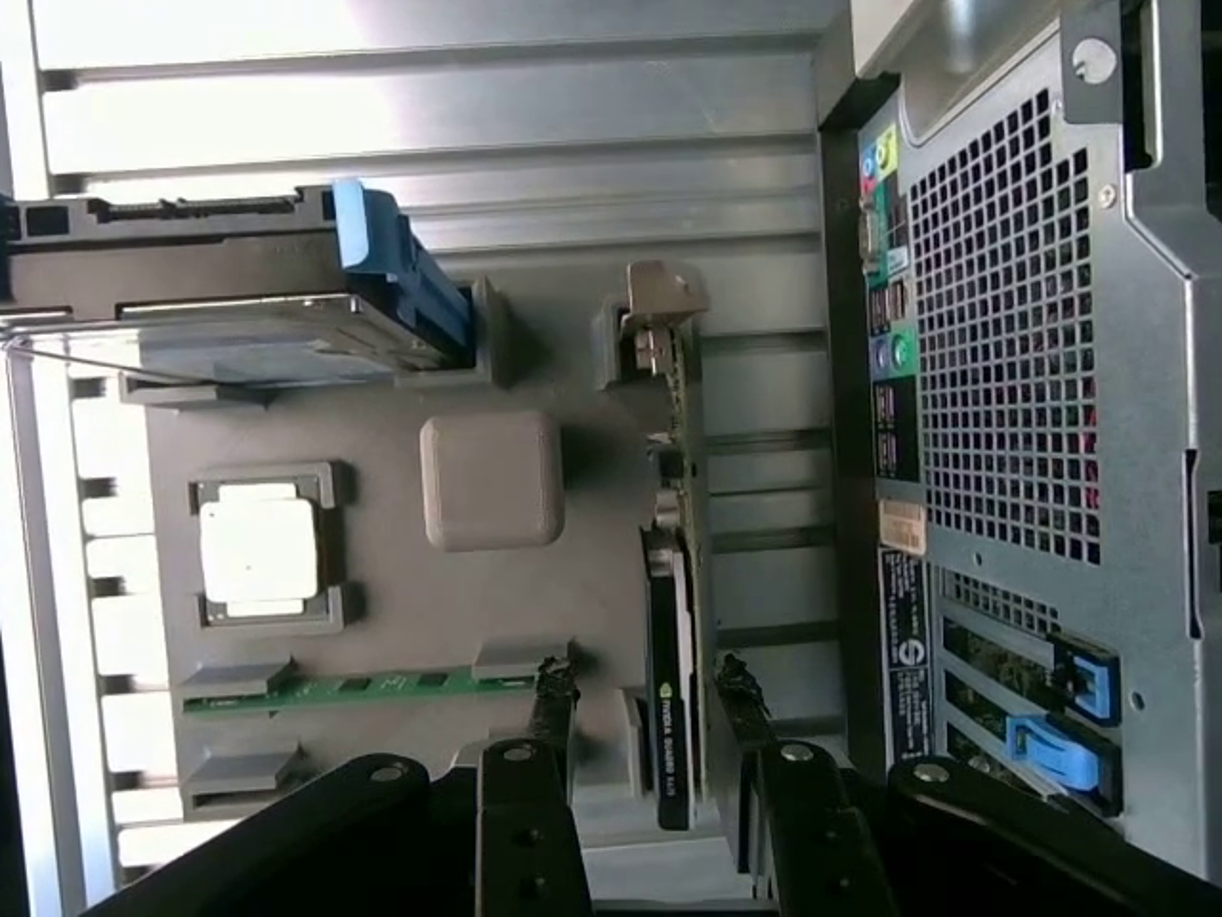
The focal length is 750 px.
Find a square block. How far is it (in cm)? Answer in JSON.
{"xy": [489, 467], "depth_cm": 15.7}
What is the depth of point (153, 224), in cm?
14.4
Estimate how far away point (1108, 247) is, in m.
0.156
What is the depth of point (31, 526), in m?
0.297
